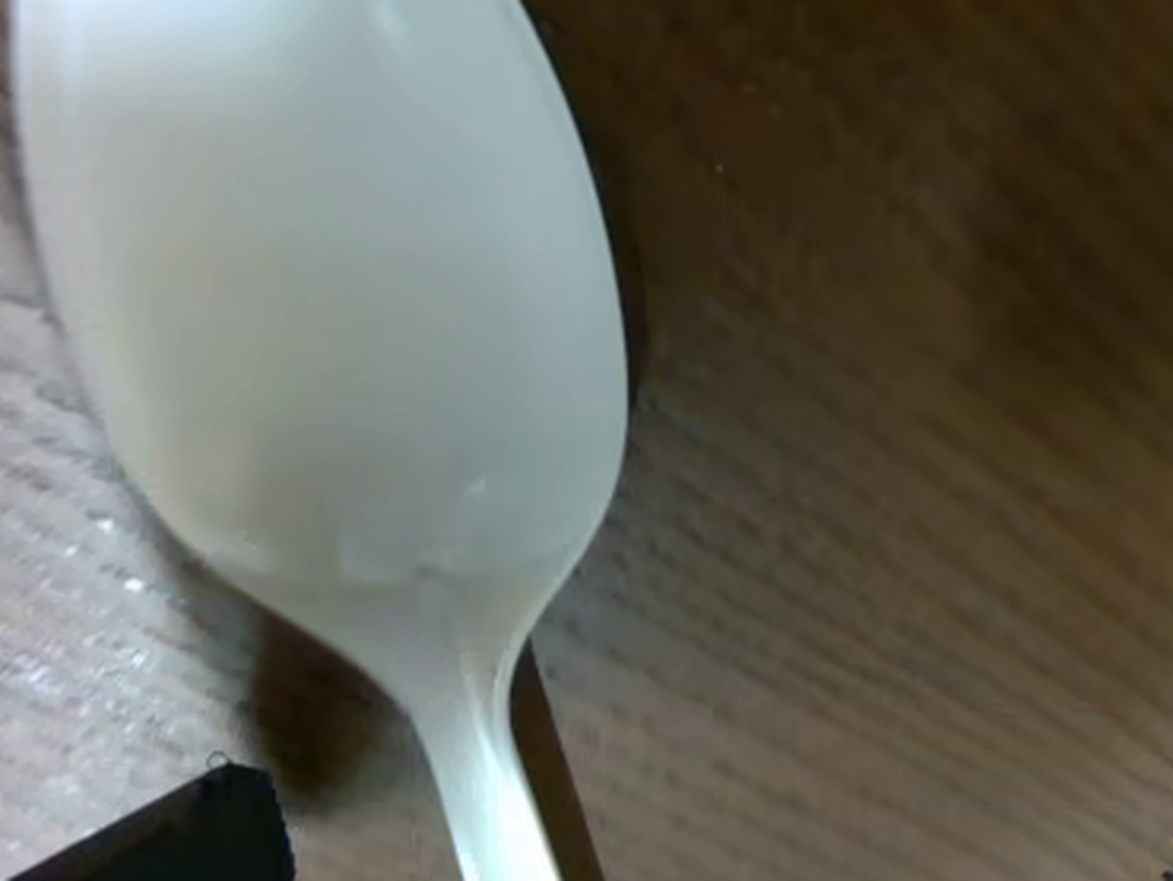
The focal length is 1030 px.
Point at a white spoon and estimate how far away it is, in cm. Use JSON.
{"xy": [315, 207], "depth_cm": 6.8}
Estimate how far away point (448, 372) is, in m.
0.075
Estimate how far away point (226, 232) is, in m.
0.069
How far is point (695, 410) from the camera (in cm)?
7.8
